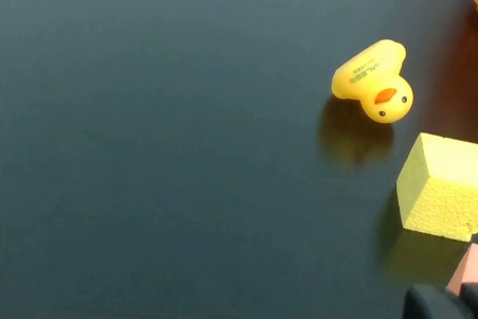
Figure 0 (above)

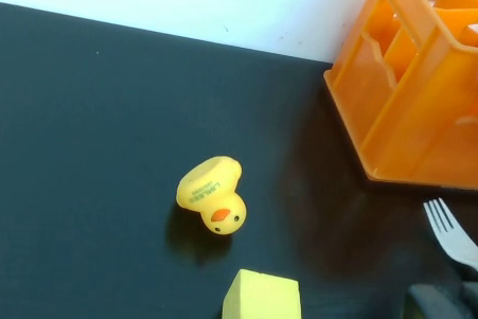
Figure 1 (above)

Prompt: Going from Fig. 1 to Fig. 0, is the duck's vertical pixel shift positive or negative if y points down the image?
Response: Negative

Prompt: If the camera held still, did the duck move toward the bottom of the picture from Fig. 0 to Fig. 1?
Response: Yes

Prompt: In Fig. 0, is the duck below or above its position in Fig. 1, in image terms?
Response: Above

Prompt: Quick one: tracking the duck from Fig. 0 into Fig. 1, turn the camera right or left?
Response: Left

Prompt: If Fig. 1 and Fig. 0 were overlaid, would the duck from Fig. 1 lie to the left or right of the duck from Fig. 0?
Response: Left

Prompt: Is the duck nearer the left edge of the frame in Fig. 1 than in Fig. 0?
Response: Yes

